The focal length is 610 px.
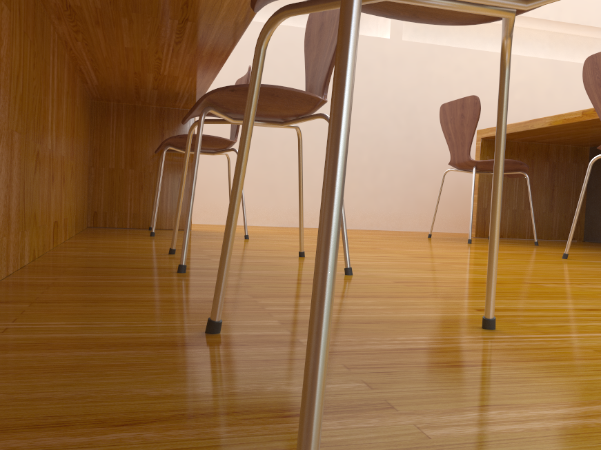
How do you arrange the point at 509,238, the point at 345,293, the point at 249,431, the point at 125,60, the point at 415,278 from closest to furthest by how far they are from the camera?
the point at 249,431 < the point at 345,293 < the point at 415,278 < the point at 125,60 < the point at 509,238

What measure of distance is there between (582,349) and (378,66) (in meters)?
3.35

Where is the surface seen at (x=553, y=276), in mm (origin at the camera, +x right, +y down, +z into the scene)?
(622, 127, 1491)

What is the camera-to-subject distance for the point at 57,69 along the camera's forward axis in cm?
164

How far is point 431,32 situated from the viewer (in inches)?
164

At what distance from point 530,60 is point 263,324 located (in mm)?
3908

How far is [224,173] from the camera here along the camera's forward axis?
3.63 metres

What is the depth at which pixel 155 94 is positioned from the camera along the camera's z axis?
8.05ft

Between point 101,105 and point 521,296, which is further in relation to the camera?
point 101,105

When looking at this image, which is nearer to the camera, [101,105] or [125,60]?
[125,60]

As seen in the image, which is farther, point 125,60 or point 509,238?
point 509,238

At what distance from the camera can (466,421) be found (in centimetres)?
44

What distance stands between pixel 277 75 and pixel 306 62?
2.11m

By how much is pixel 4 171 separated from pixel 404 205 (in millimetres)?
3117

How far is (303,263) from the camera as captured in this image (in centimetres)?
154

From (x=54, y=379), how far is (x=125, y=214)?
234 cm

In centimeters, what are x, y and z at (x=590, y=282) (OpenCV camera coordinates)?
(67, 13, 139)

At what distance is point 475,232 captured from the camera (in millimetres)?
3419

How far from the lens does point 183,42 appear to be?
161cm

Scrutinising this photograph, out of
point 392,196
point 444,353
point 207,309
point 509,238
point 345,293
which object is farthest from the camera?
point 392,196

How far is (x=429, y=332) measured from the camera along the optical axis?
754 millimetres

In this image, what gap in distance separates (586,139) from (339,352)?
3046 millimetres

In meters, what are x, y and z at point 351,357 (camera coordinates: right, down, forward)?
(0.05, 0.13, 0.61)
